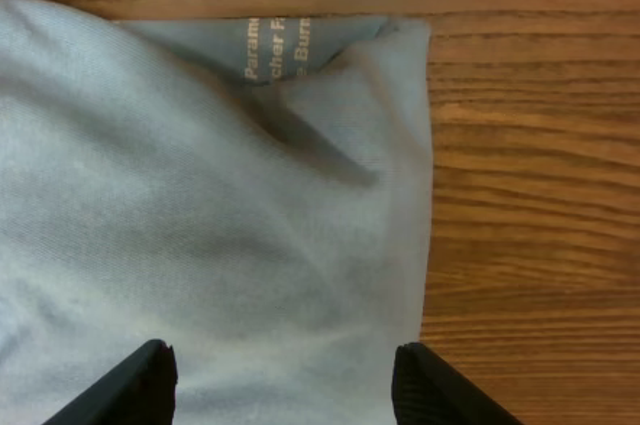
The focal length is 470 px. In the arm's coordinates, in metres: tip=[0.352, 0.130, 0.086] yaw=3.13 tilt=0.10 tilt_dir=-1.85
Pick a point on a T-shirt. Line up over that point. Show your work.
T-shirt: at (115, 184)
Going straight down, the gripper lands at: (277, 209)
Error right in the image ~ -0.062 m
Error up in the image ~ 0.009 m
Image right, in the arm's axes = (cos(yaw), sin(yaw)) = (cos(3.13), sin(3.13)) = (-1.000, 0.012)
Image up, in the arm's axes = (-sin(yaw), cos(yaw)) = (-0.012, -1.000)
Move = error right * image right + error up * image up = -0.062 * (-1.000, 0.012) + 0.009 * (-0.012, -1.000) = (0.062, -0.010) m
Target = tip + move = (0.352, 0.130) + (0.062, -0.010) = (0.414, 0.120) m
Length of the move = sqrt(0.062**2 + (-0.010)**2) = 0.063 m
Lined up to begin with (within 0.02 m)? 0.063 >= 0.02, so no
